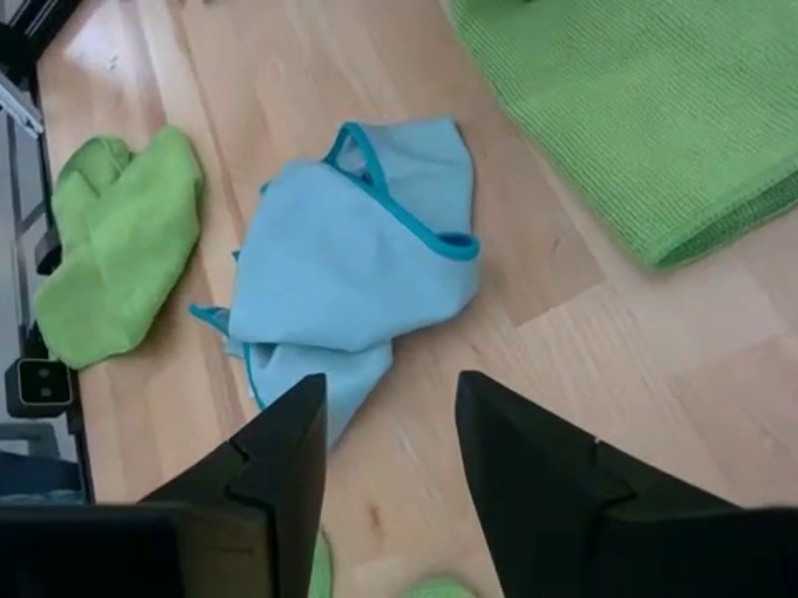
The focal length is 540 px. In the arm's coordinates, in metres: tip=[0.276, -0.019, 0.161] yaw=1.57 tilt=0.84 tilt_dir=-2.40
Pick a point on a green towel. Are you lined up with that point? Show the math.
Green towel: at (122, 241)
Where the gripper would land if lowered straight down: (583, 409)
Offset right in the image ≈ -0.312 m
Offset up in the image ≈ 0.130 m
Image right, in the arm's axes = (cos(yaw), sin(yaw)) = (cos(1.57), sin(1.57)) = (0.001, 1.000)
Image up, in the arm's axes = (-sin(yaw), cos(yaw)) = (-1.000, 0.001)
Move = offset right × image right + offset up × image up = -0.312 × (0.001, 1.000) + 0.130 × (-1.000, 0.001) = (-0.130, -0.312) m
Goal = tip + move = (0.276, -0.019) + (-0.130, -0.312) = (0.146, -0.331) m
Length of the move = √((-0.130)² + (-0.312)²) = 0.338 m
Lined up (within 0.02 m)? 0.338 ≥ 0.02, so no
